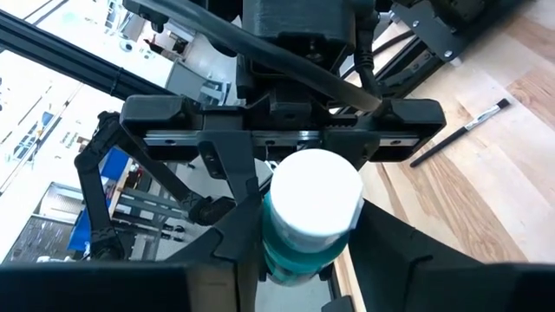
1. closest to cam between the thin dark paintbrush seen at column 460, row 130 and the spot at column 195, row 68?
thin dark paintbrush seen at column 460, row 130
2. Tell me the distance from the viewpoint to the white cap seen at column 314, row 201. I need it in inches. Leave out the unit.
3
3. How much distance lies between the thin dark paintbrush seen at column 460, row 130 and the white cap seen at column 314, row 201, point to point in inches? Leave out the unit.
14
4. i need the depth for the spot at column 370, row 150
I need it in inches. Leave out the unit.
6
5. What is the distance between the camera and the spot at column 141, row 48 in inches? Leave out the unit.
140
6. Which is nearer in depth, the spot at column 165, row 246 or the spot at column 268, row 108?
spot at column 268, row 108
